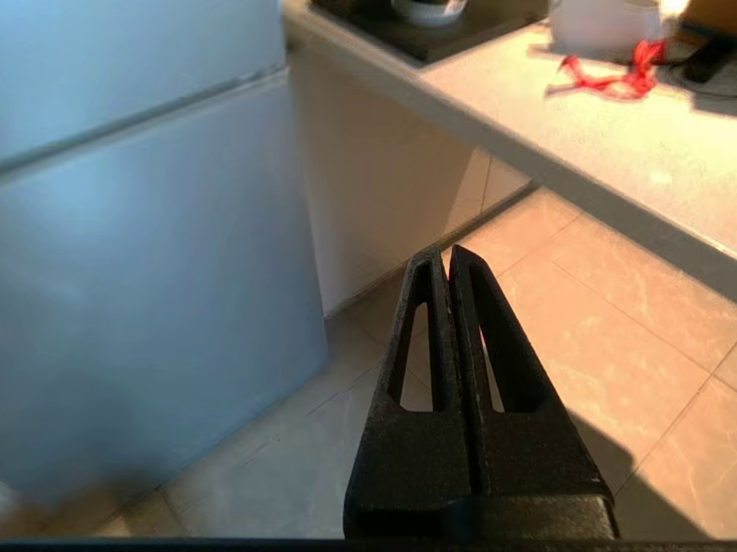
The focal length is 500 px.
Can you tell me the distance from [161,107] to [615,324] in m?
1.233

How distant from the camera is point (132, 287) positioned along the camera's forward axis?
0.759 metres

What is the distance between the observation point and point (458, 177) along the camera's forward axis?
1.325 metres

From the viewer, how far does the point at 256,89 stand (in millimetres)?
699

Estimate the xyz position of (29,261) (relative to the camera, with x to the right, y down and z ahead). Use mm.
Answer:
(-417, -17, 640)

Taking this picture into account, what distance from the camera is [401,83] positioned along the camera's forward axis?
23.54 inches

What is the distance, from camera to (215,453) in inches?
46.10

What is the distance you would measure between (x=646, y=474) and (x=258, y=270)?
97.1cm

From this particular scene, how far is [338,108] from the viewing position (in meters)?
0.920

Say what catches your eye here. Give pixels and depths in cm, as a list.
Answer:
- floor tiles (602,321): 134.9 cm

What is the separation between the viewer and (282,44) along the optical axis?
683 mm

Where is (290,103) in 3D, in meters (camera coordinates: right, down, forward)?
(-0.115, -0.258, 0.750)

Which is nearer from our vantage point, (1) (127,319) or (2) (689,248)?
(2) (689,248)

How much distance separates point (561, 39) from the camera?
0.626 meters

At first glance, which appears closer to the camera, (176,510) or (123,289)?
(123,289)

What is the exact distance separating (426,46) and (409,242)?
779 mm

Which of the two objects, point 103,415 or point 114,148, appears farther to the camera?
point 103,415

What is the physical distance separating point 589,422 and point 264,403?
783 mm
